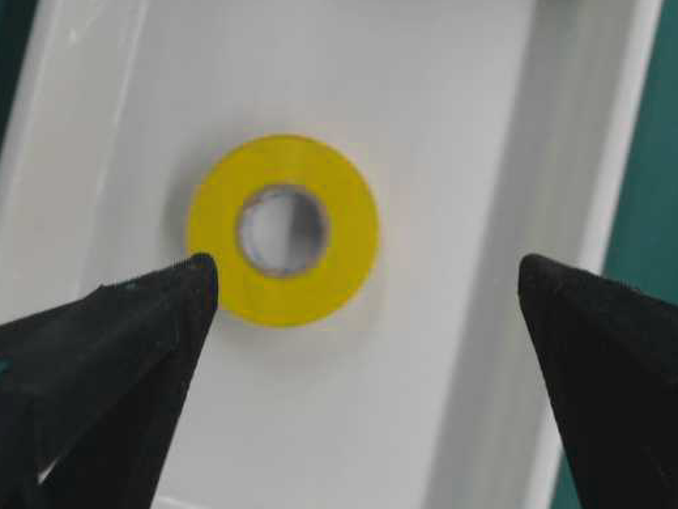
depth of point (52, 232) (meters): 0.340
range to point (525, 157) (meters): 0.341
less depth (point (532, 461) vs point (604, 365)): point (604, 365)
point (30, 89) distance to camera (meters): 0.317
point (301, 352) z-depth (meters): 0.346
